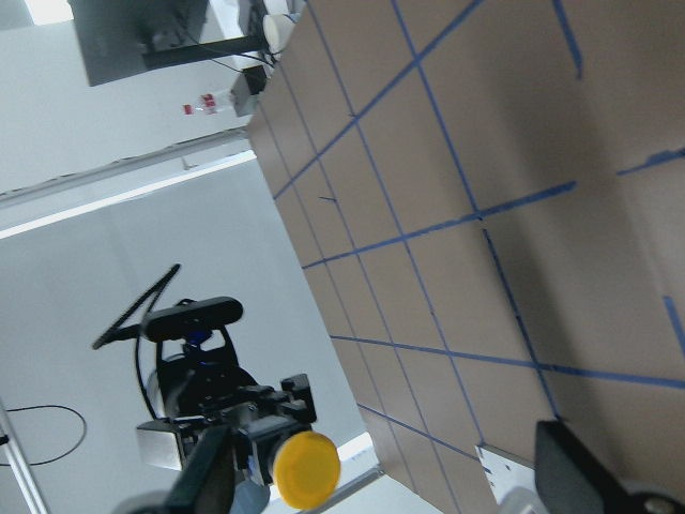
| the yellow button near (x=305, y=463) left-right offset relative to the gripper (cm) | left 3.4 |
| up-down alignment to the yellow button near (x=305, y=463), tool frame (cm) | down 7.2 |
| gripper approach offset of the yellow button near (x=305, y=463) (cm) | 11.5 |
